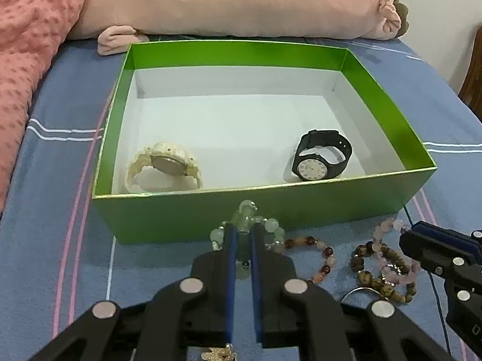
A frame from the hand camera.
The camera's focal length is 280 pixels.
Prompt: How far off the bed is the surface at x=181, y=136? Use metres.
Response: Around 0.000 meters

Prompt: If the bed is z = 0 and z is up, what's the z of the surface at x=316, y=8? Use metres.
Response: Around 0.079 meters

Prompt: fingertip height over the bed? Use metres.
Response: Around 0.092 meters

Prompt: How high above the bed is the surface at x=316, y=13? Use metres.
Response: Around 0.068 meters

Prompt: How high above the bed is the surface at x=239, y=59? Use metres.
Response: Around 0.049 meters

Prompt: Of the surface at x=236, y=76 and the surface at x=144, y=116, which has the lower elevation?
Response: The surface at x=144, y=116

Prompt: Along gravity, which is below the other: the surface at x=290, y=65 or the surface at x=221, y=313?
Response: The surface at x=290, y=65

